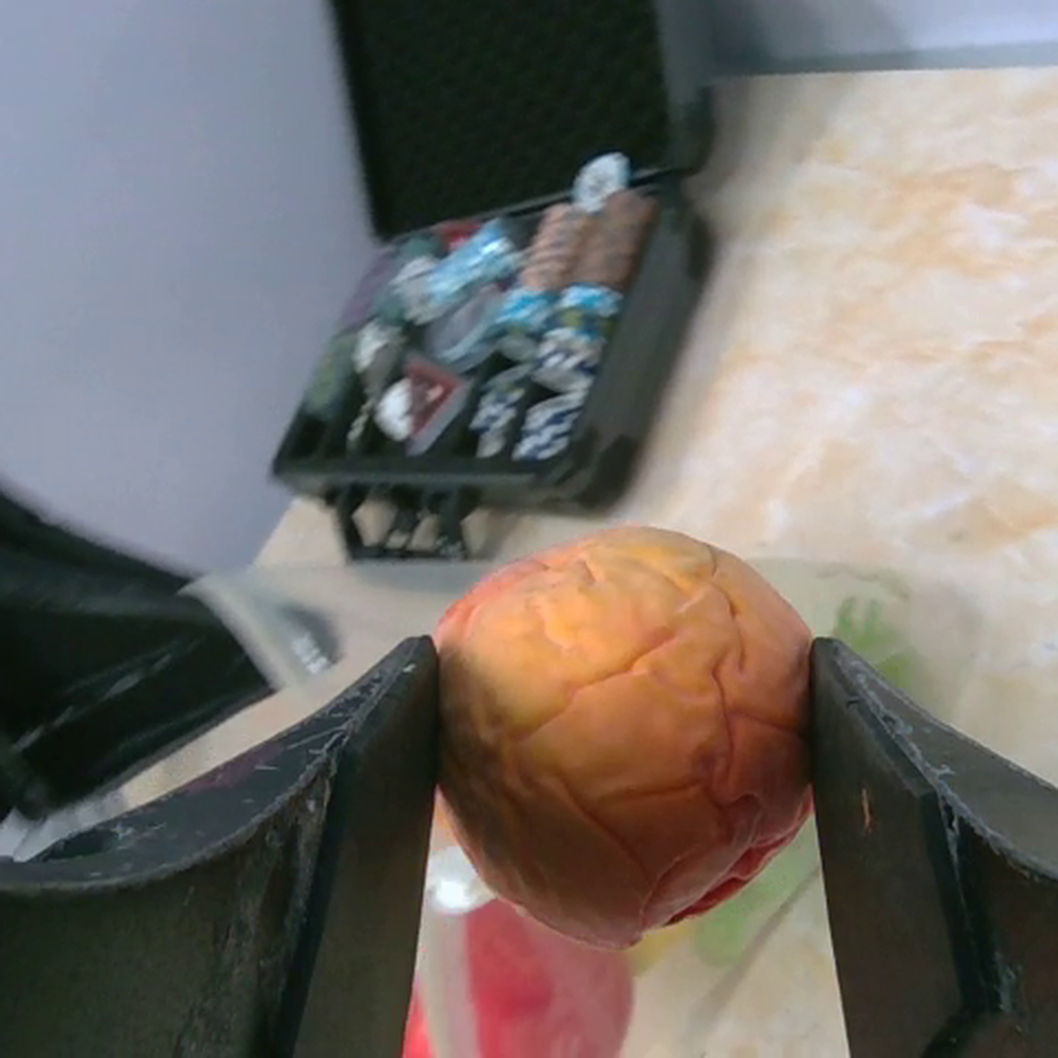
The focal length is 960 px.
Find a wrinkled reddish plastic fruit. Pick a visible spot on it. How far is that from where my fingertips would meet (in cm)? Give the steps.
Where the fingertips would meet: at (631, 667), depth: about 14.9 cm
Wrinkled reddish plastic fruit: at (620, 649), depth: about 12.8 cm
Ahead = object depth - fingertip depth = 12.8 - 14.9 = -2.1 cm
Right of the fingertips: about -0.1 cm
Down from the fingertips: about -0.5 cm
Straight-line distance = sqrt(ahead^2 + right^2 + down^2) = sqrt((-2.1)^2 + (-0.1)^2 + (-0.5)^2) = 2.2 cm
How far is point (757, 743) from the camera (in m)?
0.13
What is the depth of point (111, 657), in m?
0.24
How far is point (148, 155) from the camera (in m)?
0.69
